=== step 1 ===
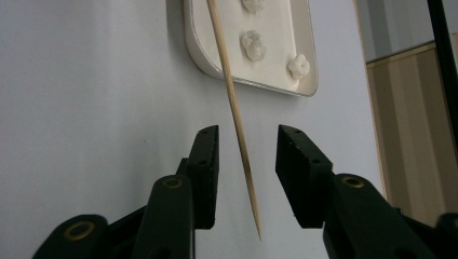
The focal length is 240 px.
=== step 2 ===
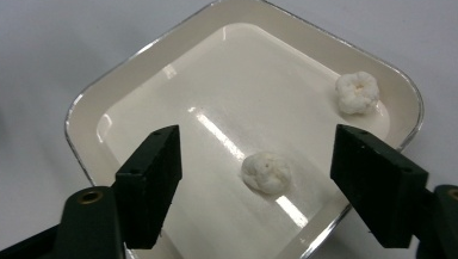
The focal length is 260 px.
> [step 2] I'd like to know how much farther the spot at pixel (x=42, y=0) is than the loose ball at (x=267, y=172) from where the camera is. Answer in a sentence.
With the loose ball at (x=267, y=172) set to zero depth, the spot at pixel (x=42, y=0) sits at 15.1 cm.
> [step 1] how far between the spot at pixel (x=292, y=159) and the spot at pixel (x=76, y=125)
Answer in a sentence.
The Euclidean distance from the spot at pixel (x=292, y=159) to the spot at pixel (x=76, y=125) measures 9.2 cm.
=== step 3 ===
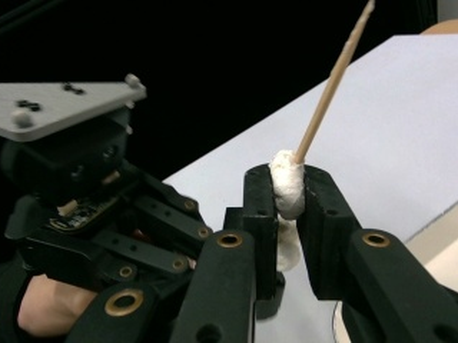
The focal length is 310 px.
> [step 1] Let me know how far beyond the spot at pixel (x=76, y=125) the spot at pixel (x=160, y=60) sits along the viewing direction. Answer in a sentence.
The distance from the camera to the spot at pixel (x=160, y=60) minus the distance to the spot at pixel (x=76, y=125) comes out to 3.4 cm.
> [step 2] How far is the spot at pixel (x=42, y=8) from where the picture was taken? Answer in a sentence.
Relative to the camera, the spot at pixel (x=42, y=8) sits at a depth of 26.1 cm.
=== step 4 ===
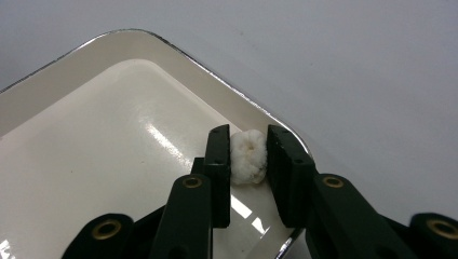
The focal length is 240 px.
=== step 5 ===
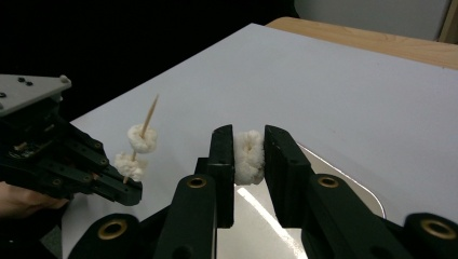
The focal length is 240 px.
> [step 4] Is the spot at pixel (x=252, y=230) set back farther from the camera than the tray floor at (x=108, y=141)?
no
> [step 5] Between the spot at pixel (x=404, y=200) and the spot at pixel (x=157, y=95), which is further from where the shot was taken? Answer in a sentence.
Out of the spot at pixel (x=157, y=95) and the spot at pixel (x=404, y=200), the one further from the camera is the spot at pixel (x=157, y=95).
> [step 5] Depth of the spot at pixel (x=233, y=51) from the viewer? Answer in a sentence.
The z-distance from the camera to the spot at pixel (x=233, y=51) is 51.4 cm.
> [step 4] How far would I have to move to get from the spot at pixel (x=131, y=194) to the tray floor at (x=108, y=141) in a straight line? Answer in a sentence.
The Euclidean distance from the spot at pixel (x=131, y=194) to the tray floor at (x=108, y=141) measures 3.4 cm.
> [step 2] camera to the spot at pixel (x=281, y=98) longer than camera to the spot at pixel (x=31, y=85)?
no
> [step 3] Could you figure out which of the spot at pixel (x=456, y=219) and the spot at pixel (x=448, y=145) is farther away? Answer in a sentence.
Comparing the spot at pixel (x=456, y=219) with the spot at pixel (x=448, y=145), the object at greater depth is the spot at pixel (x=448, y=145).
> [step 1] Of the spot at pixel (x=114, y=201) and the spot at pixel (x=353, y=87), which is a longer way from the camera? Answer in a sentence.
Of the spot at pixel (x=114, y=201) and the spot at pixel (x=353, y=87), the one sitting further away is the spot at pixel (x=353, y=87).
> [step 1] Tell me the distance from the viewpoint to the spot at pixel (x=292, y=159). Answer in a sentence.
The z-distance from the camera to the spot at pixel (x=292, y=159) is 8.4 cm.
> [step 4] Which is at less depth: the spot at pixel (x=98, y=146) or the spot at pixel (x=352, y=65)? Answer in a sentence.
Of the spot at pixel (x=98, y=146) and the spot at pixel (x=352, y=65), the one in front from the camera's view is the spot at pixel (x=98, y=146).
